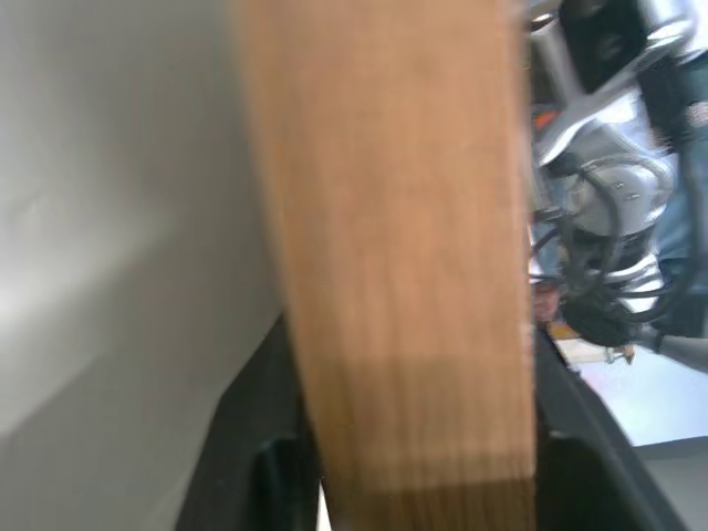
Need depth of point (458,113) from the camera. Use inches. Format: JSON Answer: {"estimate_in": 2.1}
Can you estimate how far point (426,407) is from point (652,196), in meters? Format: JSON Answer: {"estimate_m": 0.278}
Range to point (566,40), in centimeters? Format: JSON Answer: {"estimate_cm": 16.0}
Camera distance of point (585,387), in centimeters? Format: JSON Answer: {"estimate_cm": 6.8}
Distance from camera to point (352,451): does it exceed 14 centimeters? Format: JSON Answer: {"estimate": false}
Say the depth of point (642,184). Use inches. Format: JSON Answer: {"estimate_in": 10.2}
